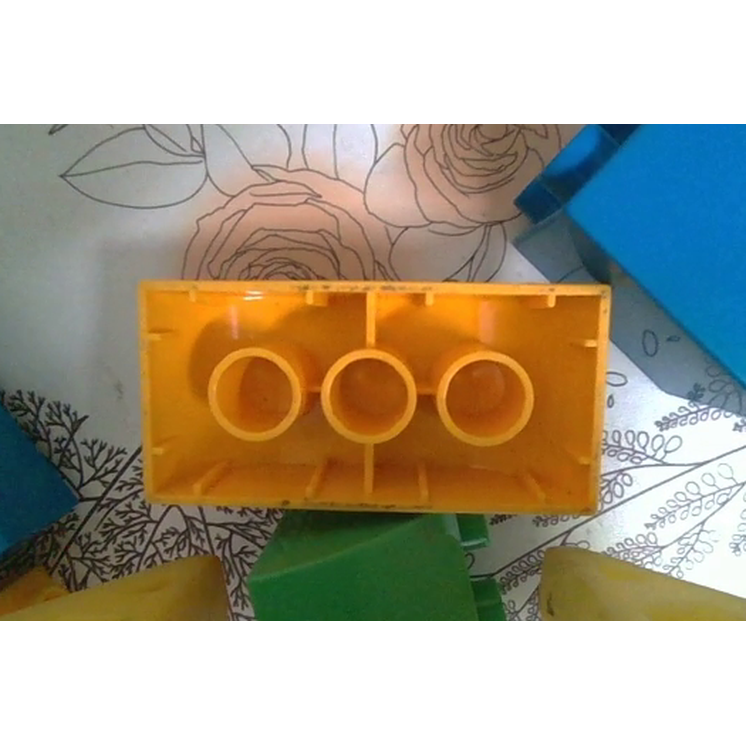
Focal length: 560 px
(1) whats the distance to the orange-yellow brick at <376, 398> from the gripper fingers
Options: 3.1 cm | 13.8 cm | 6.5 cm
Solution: 3.1 cm
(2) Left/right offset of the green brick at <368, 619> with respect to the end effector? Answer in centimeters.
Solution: 0.2 cm to the left
